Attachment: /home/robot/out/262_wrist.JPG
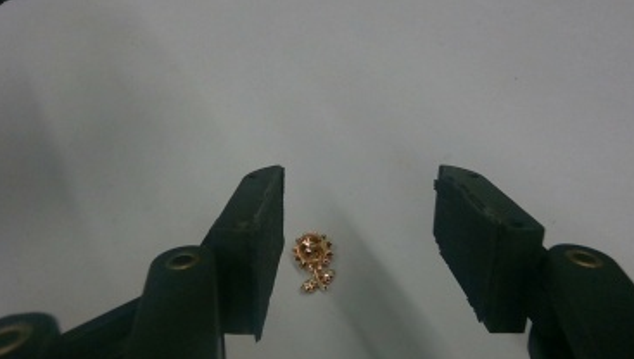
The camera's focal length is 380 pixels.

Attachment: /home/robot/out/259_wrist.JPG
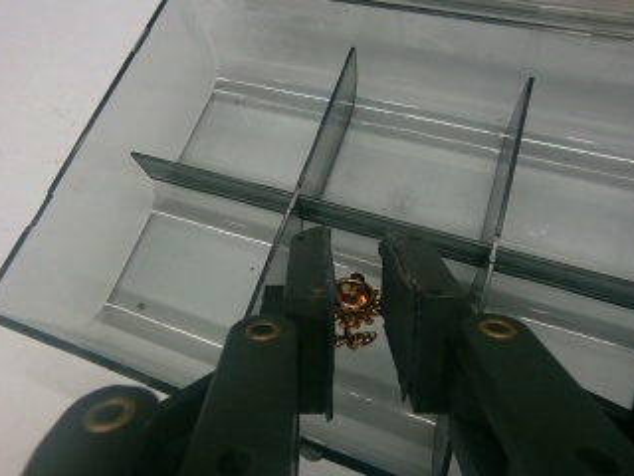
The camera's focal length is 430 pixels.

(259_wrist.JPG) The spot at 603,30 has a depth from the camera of 115 millimetres.
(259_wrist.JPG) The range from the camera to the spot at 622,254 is 133 millimetres.
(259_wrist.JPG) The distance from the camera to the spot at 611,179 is 142 millimetres.
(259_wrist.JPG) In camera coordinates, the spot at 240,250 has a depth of 151 millimetres.
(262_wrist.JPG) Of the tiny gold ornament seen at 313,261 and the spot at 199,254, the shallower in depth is the spot at 199,254.
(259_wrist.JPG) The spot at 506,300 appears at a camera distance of 133 millimetres.
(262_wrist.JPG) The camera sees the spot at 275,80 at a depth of 188 millimetres.
